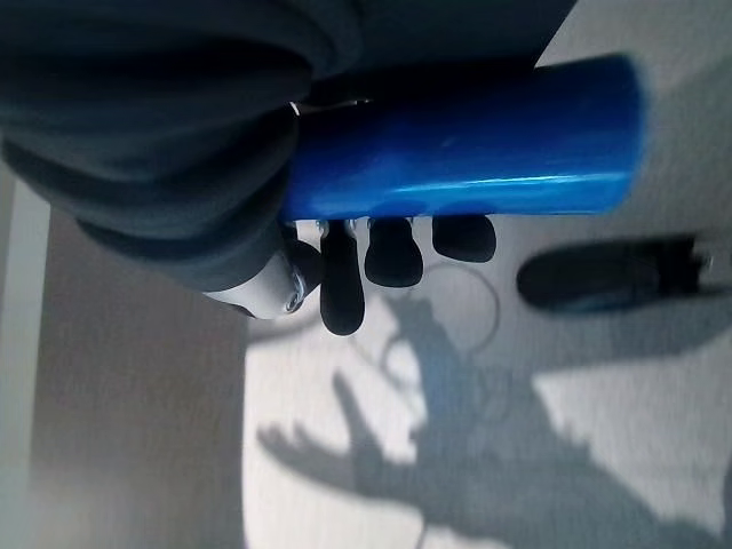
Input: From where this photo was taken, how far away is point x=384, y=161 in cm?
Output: ~9.7 centimetres
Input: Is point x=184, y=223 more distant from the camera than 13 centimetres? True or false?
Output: false
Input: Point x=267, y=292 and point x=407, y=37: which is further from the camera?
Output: point x=267, y=292
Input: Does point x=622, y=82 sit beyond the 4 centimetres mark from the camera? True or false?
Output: true
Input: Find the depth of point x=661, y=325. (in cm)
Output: ~36.1 centimetres
